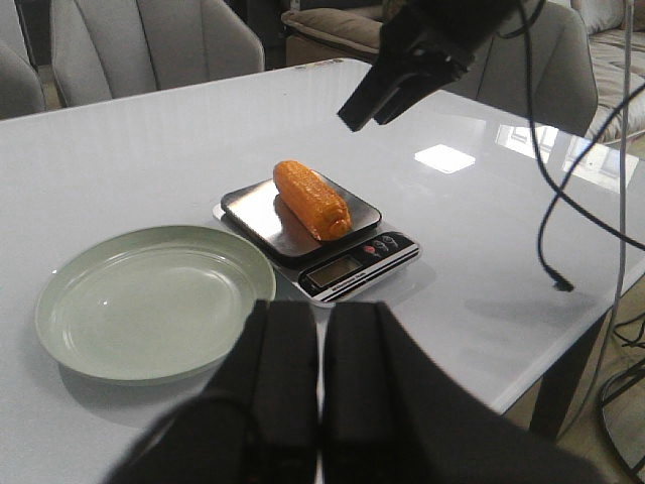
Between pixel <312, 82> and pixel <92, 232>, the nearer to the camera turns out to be pixel <92, 232>.
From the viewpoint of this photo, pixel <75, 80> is 102.9 centimeters away.
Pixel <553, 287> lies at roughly 51.5 centimeters from the camera.
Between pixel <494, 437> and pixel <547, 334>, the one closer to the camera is pixel <494, 437>.
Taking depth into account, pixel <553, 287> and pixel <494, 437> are 50.1 centimeters apart.
